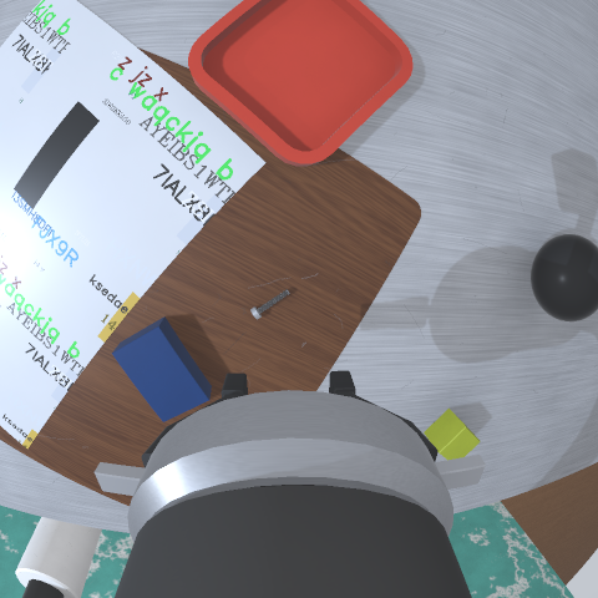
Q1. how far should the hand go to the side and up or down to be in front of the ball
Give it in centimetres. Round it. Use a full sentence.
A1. Relative to where the gripper currently aims, the ball lies 19 cm to the right and 4 cm up.

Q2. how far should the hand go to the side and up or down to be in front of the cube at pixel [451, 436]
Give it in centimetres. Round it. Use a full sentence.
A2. Relative to where the gripper currently aims, the cube at pixel [451, 436] lies 13 cm to the right and 9 cm down.

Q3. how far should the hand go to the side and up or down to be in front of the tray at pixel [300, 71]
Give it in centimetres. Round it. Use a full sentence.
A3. Relative to where the gripper currently aims, the tray lies 1 cm to the right and 16 cm up.

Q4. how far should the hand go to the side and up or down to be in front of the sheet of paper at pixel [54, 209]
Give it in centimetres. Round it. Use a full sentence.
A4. Relative to where the gripper currently aims, the sheet of paper lies 15 cm to the left and 8 cm up.

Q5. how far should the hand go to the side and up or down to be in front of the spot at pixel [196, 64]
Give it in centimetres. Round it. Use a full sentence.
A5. Relative to where the gripper currently aims, the spot at pixel [196, 64] lies 5 cm to the left and 16 cm up.

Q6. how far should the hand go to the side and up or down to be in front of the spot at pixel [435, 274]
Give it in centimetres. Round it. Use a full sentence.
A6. Relative to where the gripper currently aims, the spot at pixel [435, 274] lies 10 cm to the right and 3 cm up.

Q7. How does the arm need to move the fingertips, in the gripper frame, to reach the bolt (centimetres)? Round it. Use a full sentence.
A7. I can touch the bolt with my fingertips by moving 1 cm to the left, 1 cm up and 7 cm forward.

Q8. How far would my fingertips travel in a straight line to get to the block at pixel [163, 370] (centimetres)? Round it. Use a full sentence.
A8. The separation between the fingertips and the block at pixel [163, 370] measures 9 cm.

